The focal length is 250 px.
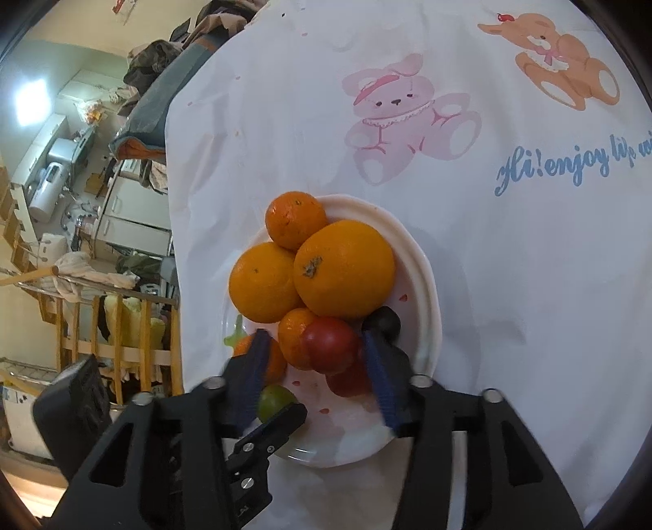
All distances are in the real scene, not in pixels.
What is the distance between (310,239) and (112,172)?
117.94 inches

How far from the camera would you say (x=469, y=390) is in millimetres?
102

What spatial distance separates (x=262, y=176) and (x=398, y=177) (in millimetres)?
160

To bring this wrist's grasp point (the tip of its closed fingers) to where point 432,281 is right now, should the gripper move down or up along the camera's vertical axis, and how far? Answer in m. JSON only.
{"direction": "up", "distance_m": 0.031}

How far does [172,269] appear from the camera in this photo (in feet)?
5.387

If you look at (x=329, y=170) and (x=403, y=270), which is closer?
(x=403, y=270)

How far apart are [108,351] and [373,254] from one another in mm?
1970

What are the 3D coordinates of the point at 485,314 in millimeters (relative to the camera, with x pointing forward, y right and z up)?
(105, 85, -22)

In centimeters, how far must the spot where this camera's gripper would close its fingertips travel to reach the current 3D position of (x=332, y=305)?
2.0

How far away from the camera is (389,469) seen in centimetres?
12.0

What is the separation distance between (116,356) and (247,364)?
182.4 cm

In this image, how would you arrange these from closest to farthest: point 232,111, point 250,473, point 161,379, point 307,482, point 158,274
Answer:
point 250,473
point 307,482
point 232,111
point 161,379
point 158,274

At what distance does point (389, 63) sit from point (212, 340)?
1.117 feet

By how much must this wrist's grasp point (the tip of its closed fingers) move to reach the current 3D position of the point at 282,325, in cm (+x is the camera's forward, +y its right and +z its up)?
(3.3, -2.4, 0.1)

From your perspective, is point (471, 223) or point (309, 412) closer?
point (471, 223)

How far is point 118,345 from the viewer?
1.234 meters

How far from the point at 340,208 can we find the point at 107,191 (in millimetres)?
2746

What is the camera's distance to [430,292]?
11.6cm

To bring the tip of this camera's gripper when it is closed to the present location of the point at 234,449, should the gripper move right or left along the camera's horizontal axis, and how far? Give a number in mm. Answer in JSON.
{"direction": "left", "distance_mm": 48}

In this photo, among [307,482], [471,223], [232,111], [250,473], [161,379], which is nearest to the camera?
[250,473]

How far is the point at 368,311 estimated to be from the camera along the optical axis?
0.457 ft

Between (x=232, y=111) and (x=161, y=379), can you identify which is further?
(x=161, y=379)

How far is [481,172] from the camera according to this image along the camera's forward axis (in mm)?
115

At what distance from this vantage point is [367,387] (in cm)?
13.7

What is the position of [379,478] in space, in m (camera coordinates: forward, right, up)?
(0.122, 0.042, -0.139)

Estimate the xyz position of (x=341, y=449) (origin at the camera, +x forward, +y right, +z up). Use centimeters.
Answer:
(12.7, 1.6, -11.0)

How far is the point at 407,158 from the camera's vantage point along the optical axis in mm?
155
